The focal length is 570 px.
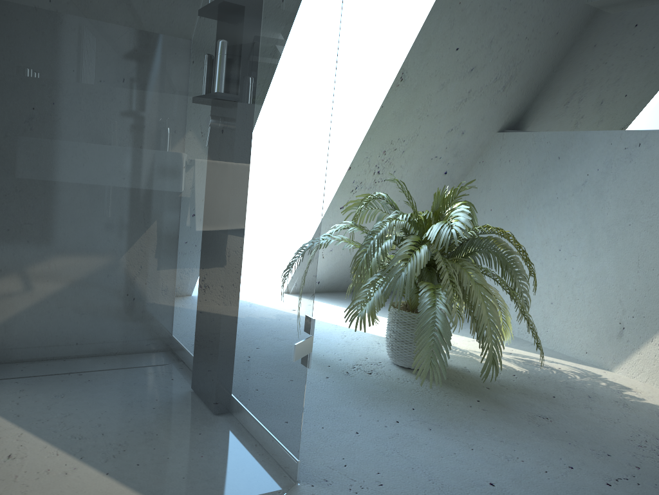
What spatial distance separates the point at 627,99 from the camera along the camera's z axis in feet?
9.90

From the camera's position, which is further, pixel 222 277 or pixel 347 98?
pixel 347 98

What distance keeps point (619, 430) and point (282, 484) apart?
1.40 meters

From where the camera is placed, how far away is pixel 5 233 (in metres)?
0.67

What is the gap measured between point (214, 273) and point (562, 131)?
9.40 feet

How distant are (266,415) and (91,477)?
54 centimetres

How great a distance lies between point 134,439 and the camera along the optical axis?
3.04 ft

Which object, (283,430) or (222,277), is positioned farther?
(283,430)

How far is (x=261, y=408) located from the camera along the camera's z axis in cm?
133

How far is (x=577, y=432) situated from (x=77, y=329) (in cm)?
192

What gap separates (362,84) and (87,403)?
9.01ft

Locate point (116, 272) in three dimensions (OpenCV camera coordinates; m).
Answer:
(-0.31, 0.04, 0.84)

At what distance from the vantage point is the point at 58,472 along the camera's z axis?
792 millimetres

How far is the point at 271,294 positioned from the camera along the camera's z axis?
50.8 inches

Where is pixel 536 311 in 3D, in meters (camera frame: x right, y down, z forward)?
(1.21, 0.37, 3.34)

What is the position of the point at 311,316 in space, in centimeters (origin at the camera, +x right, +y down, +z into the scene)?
(-5, 18, 152)

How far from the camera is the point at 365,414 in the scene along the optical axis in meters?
2.09

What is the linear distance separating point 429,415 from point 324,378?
0.49 metres

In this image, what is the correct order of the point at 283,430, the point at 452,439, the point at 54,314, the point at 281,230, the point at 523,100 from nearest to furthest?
1. the point at 54,314
2. the point at 281,230
3. the point at 283,430
4. the point at 452,439
5. the point at 523,100

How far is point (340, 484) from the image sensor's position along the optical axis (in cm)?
160

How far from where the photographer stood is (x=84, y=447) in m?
0.83

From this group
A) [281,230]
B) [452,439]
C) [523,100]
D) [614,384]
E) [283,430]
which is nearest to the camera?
[281,230]

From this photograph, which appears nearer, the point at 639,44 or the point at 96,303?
the point at 96,303
